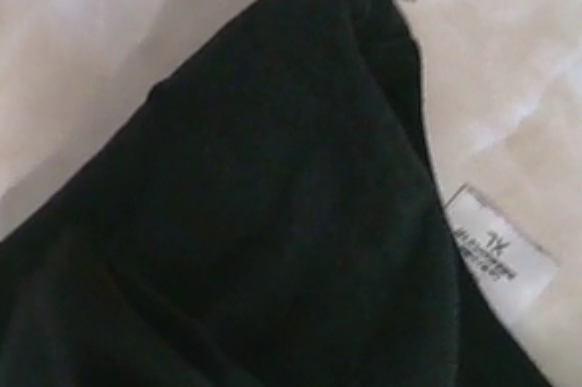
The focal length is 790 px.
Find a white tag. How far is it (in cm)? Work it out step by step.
Position in the image: (501, 264)
Endpoints: (447, 208), (537, 298)
Apparent size = sqrt((537 - 447)^2 + (298 - 208)^2) = 127 px
Physical size ≈ 3.1 cm
Distance = focal length * physical size / apparent size = 790 * 3.1 / 127 = 19.3 cm
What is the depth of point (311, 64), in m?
0.189
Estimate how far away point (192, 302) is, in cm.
18.6
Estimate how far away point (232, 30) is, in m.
0.201
